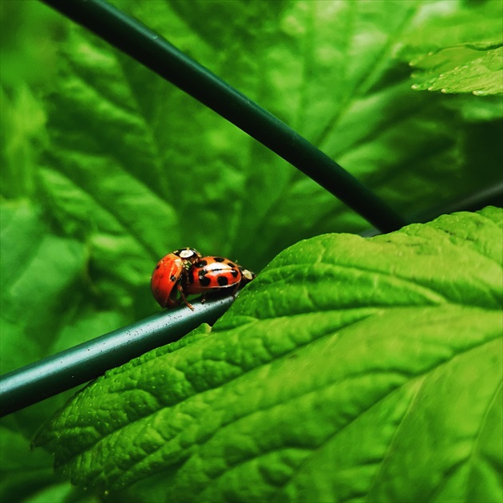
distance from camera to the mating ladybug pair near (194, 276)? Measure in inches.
About 3.7 inches from the camera.
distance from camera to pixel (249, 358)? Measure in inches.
About 2.9 inches from the camera.
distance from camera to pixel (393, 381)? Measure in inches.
About 2.8 inches from the camera.
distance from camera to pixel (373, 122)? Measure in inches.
About 3.9 inches from the camera.
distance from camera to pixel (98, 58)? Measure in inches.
About 3.7 inches from the camera.
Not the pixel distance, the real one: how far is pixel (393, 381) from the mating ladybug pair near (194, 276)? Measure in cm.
I get 2.9 centimeters.
